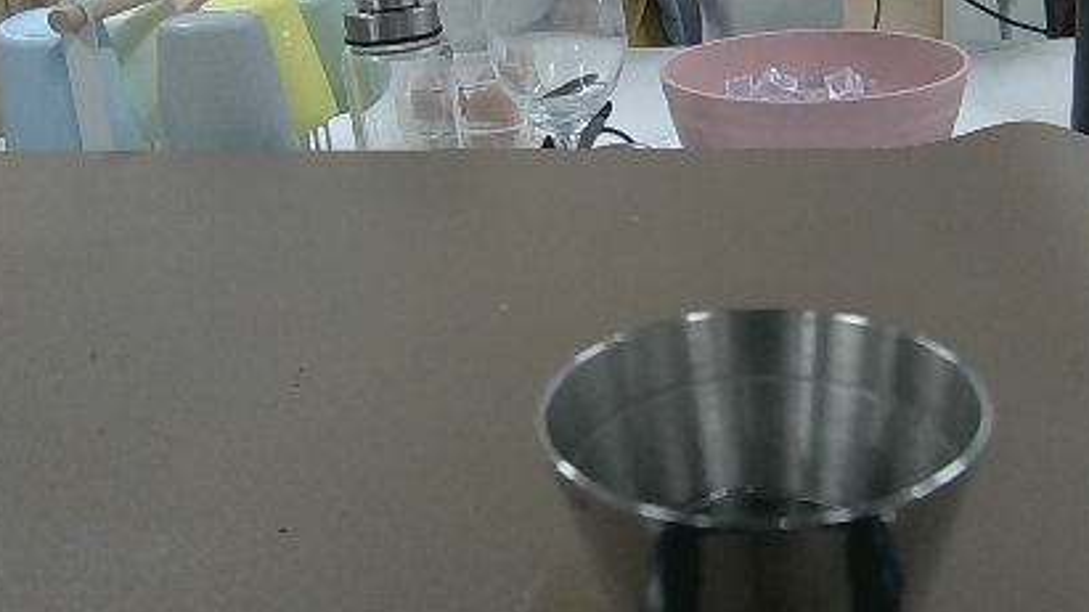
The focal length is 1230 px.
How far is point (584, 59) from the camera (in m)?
0.671
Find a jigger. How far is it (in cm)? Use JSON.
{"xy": [764, 464], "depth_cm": 15.3}
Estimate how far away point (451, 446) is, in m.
0.348
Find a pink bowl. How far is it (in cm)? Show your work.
Pixel: (716, 120)
Opposite edges: (663, 88), (963, 88)
Apparent size = 963 - 663 = 300 px
Physical size ≈ 17.8 cm
Depth = focal length × physical size / apparent size = 1230 × 17.8 / 300 = 73.0 cm
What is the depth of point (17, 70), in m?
0.679
